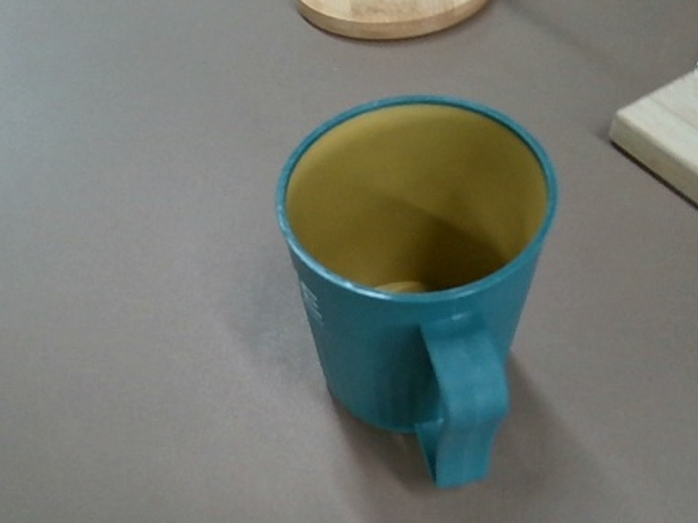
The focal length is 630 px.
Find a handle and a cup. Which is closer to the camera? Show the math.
Handle: at (472, 401), depth ≈ 16.8 cm
Cup: at (417, 199), depth ≈ 24.3 cm
Comparison: 16.8 < 24.3
Closer to the camera: handle
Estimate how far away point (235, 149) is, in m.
0.350
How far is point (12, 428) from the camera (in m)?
0.269
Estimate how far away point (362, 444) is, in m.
0.249
